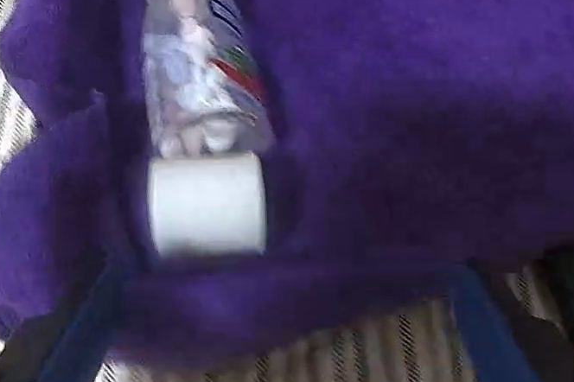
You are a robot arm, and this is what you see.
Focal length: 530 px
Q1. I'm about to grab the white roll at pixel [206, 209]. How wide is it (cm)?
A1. 3.3 centimeters

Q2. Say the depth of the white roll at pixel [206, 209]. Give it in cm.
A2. 14.4 centimeters

